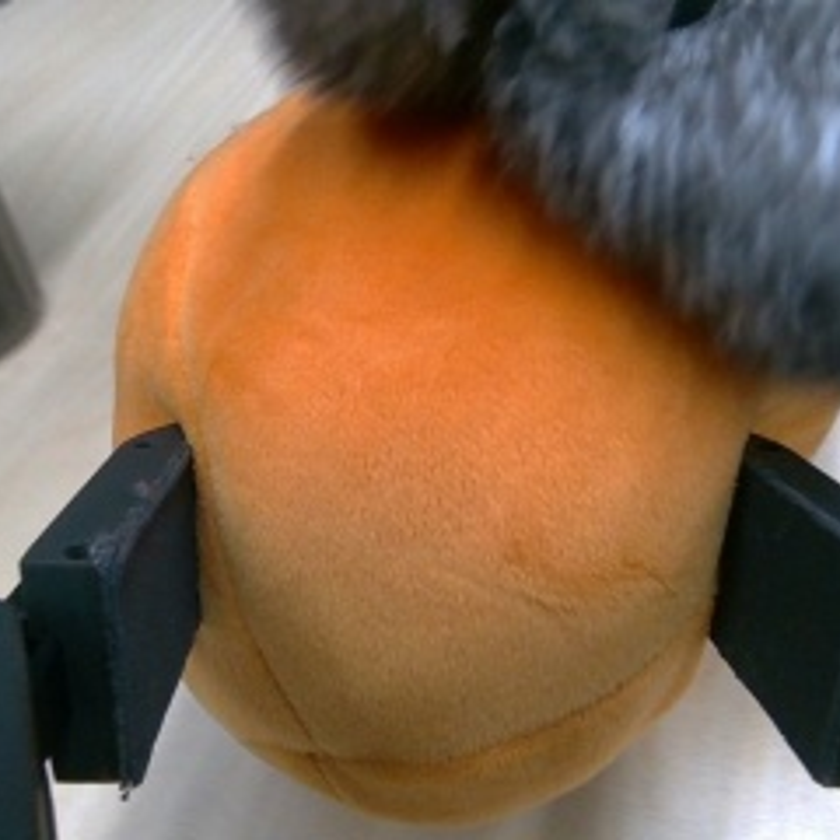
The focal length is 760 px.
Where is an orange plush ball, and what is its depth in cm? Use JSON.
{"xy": [456, 411], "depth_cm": 7.1}
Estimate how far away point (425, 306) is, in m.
0.07
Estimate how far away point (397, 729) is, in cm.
7.6
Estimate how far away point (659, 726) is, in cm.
15.6
